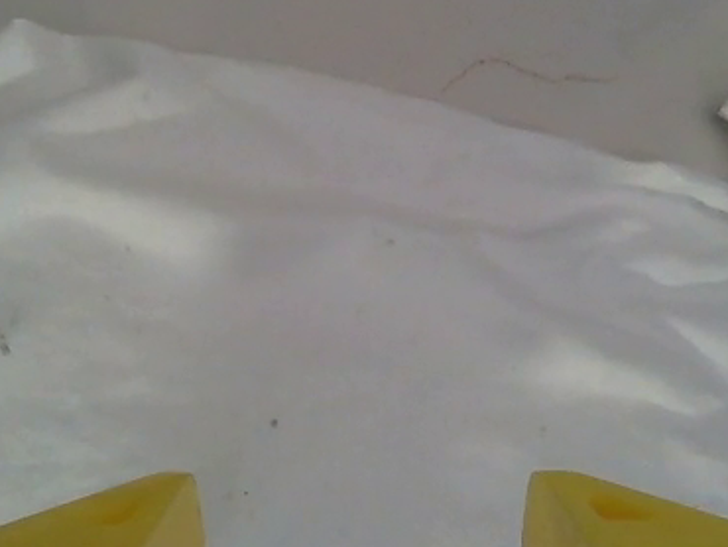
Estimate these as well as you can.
Query: Is 230 mm more than the distance from the fingertips to the cloth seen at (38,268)? Write 1 for yes and 0 for no.
Result: 1
